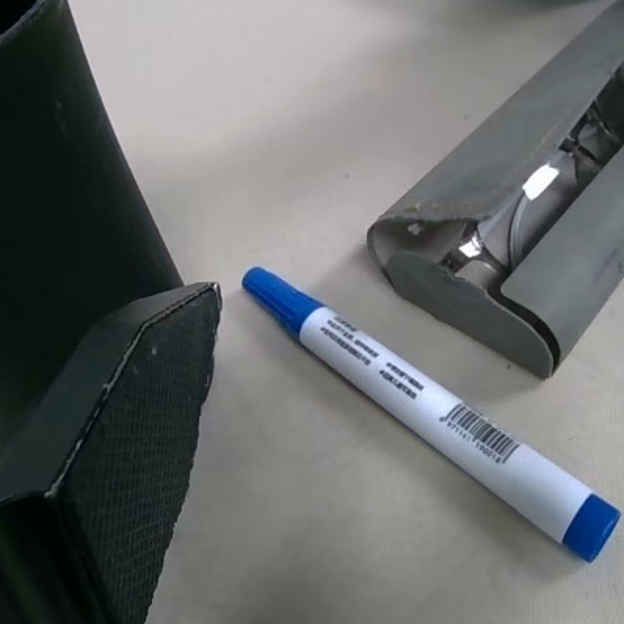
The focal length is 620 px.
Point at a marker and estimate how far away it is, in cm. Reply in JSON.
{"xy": [540, 489], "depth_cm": 13.8}
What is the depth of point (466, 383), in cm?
17.9
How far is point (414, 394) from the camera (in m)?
0.159
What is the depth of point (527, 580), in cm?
14.0
